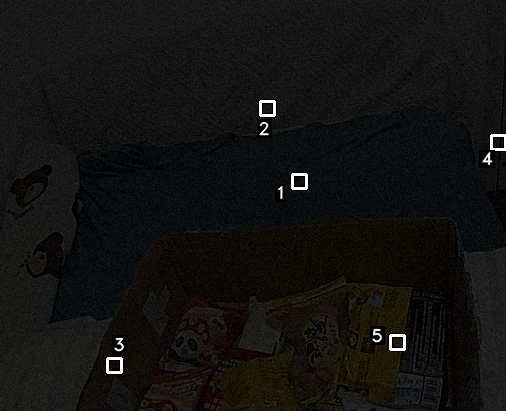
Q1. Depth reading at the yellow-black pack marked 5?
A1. 0.43 m

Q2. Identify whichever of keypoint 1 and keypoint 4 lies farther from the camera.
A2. keypoint 4

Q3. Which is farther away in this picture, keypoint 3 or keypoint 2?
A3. keypoint 2

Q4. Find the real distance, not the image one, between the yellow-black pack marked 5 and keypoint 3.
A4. 0.29 m

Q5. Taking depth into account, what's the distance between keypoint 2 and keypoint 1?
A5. 0.43 m

